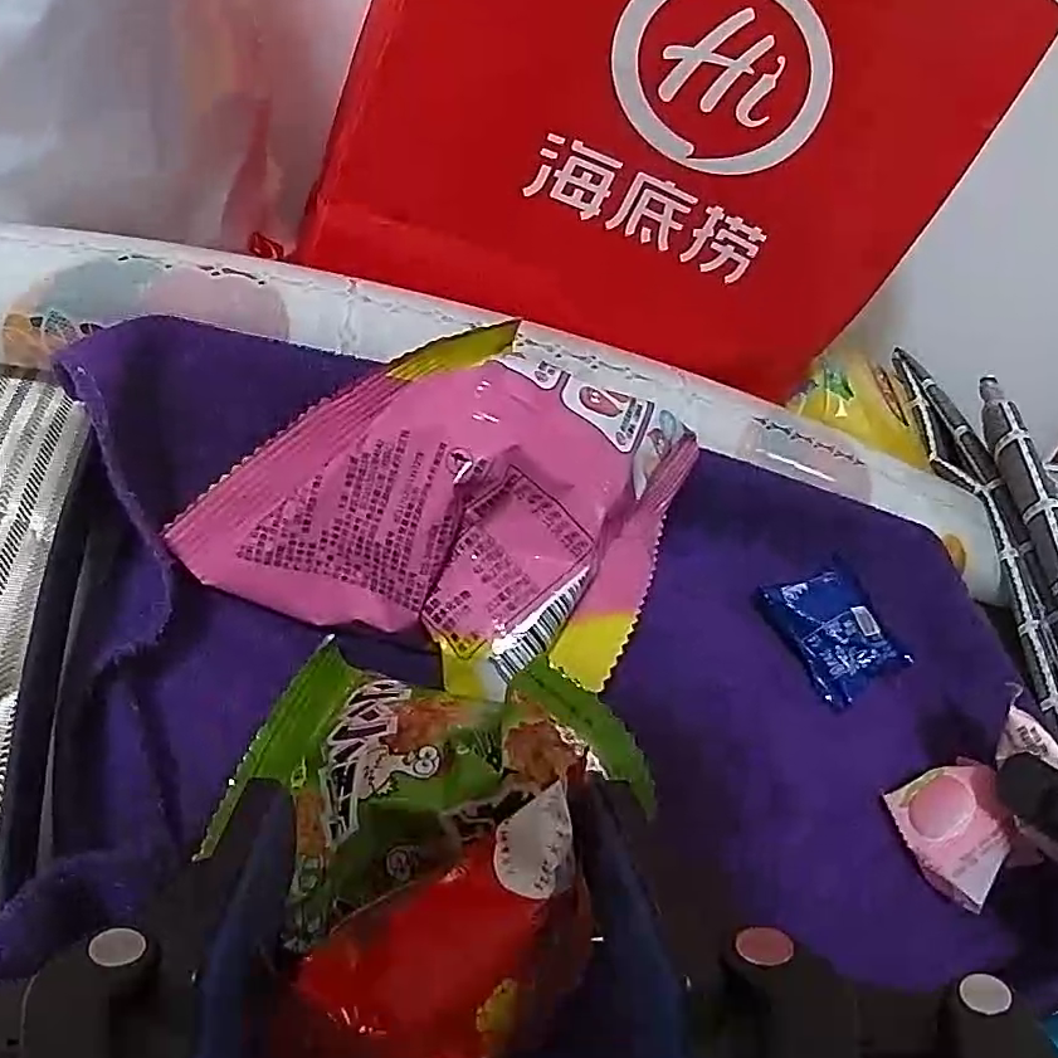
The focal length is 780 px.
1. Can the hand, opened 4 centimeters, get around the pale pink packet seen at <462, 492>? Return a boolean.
False
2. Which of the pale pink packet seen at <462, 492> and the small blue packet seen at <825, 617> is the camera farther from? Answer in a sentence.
The small blue packet, it's more distant.
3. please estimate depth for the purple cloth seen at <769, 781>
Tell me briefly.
Roughly 20.8 centimeters from the viewpoint.
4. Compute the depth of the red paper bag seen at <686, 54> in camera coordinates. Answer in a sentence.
I'd estimate 20.3 centimeters.
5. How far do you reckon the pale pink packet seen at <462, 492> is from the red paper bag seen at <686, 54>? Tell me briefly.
Around 18.7 centimeters, point to point.
